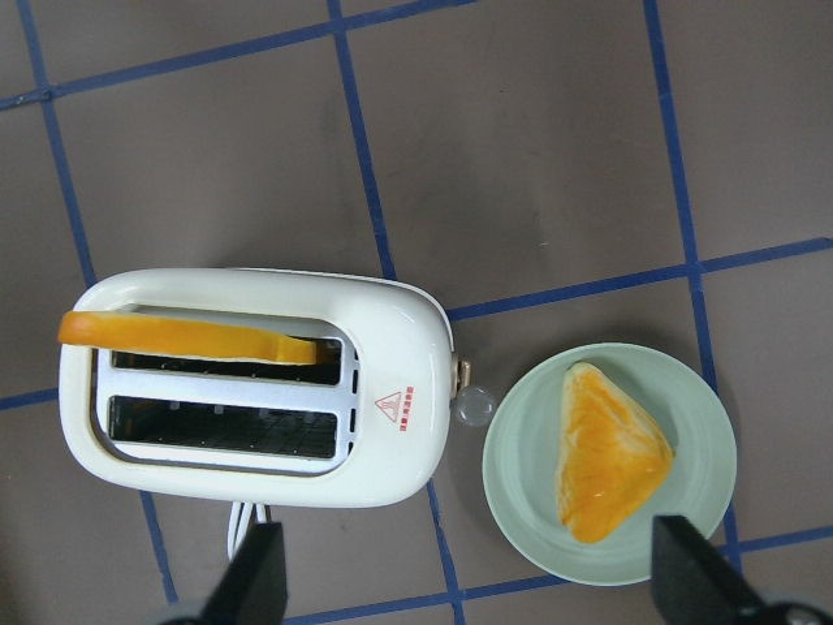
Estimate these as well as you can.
does the toaster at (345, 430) fall within 0.1 metres of gripper tips
Answer:
no
